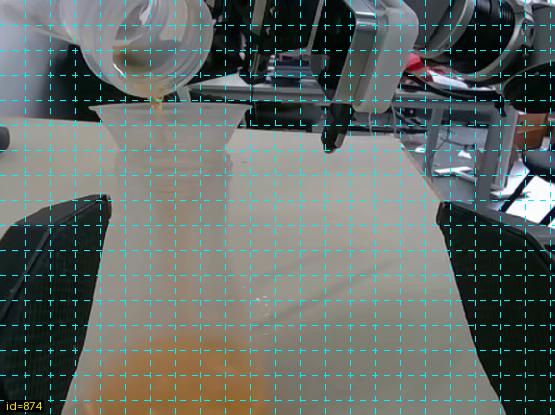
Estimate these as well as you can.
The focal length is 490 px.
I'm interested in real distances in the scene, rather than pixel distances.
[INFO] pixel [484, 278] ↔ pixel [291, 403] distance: 7 inches
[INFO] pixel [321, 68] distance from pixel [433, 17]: 5 inches
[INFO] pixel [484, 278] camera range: 3 inches
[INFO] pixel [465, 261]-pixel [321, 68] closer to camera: Pixel [465, 261]
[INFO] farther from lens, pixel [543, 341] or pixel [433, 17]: Pixel [433, 17]
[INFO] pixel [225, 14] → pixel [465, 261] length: 7 inches
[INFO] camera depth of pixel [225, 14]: 9 inches
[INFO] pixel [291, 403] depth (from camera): 10 inches
